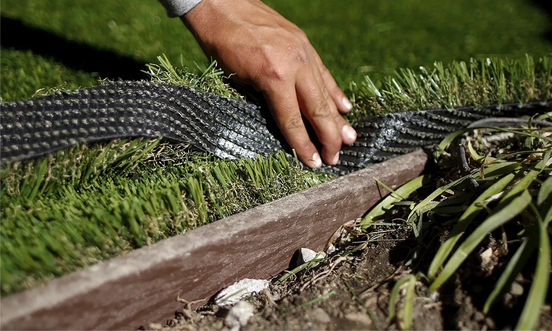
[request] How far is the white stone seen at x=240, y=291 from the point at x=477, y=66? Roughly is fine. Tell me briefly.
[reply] Approximately 0.40 m.
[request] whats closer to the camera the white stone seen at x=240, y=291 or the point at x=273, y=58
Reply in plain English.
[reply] The white stone seen at x=240, y=291, by the look of it.
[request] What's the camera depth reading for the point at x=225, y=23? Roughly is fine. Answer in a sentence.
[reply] Its depth is about 0.59 m.
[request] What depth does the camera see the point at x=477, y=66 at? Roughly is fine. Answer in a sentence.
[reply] The depth is 0.67 m.
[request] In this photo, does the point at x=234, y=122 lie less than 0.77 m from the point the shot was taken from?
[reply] yes
